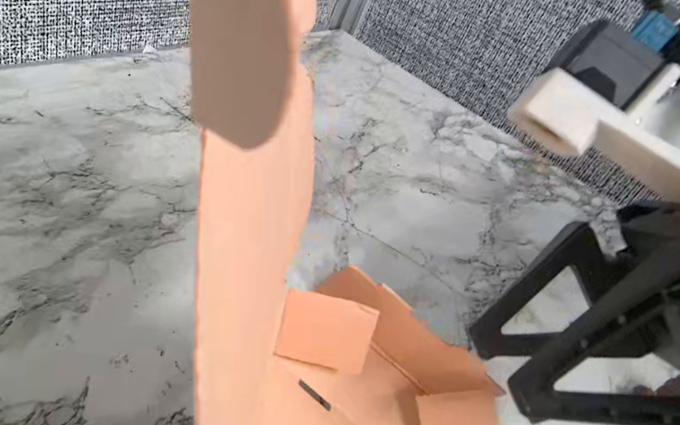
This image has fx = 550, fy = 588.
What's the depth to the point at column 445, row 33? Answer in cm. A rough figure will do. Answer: approximately 78 cm
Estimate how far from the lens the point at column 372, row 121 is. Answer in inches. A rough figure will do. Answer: approximately 23 in
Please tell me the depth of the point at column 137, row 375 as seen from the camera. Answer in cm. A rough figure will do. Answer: approximately 26 cm
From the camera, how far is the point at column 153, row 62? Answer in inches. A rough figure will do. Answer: approximately 20 in
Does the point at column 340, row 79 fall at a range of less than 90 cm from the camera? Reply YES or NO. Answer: YES
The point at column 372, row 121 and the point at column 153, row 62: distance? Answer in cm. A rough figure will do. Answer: approximately 23 cm
